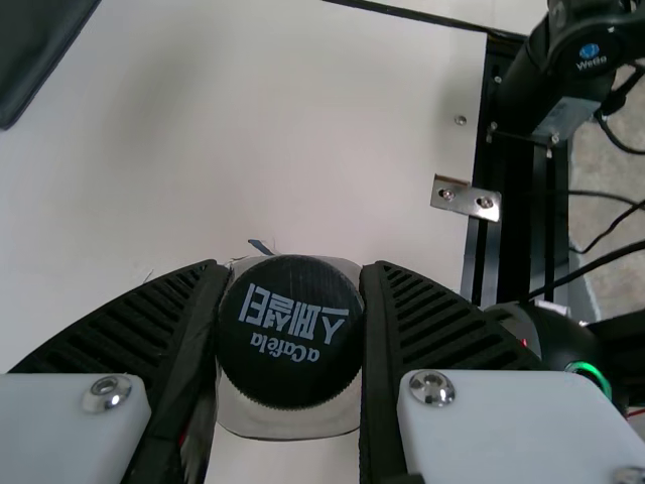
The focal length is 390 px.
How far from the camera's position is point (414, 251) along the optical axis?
37.8cm

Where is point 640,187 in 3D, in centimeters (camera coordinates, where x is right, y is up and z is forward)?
(94.0, 14.4, 114.9)

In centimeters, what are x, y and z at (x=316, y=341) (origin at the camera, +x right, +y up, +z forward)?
(-0.1, -2.6, 9.6)

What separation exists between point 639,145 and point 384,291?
1.364 meters

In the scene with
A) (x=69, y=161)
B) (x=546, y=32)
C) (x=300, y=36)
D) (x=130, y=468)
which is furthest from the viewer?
(x=300, y=36)

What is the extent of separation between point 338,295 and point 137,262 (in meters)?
0.312

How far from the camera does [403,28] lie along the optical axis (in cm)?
48.7

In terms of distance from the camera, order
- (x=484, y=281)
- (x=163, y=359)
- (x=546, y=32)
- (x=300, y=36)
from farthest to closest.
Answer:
(x=300, y=36) → (x=484, y=281) → (x=546, y=32) → (x=163, y=359)

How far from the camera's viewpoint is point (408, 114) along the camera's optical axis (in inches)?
17.26

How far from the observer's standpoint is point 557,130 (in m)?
0.368

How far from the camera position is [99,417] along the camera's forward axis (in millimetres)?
62

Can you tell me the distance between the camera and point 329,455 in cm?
30.8

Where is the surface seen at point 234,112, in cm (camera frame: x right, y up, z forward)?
(-9.6, 13.5, 42.8)

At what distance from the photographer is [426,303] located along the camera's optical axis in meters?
0.102

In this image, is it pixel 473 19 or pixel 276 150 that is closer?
pixel 276 150

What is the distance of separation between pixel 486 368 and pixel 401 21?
511 millimetres

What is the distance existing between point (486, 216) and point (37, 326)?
41.9 centimetres

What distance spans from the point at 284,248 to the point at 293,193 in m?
0.060

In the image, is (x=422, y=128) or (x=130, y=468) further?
(x=422, y=128)

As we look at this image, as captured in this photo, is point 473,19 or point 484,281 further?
point 473,19

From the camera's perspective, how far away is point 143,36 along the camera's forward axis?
1.511 feet

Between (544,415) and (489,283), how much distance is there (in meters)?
0.318

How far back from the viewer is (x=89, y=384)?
6.7 centimetres
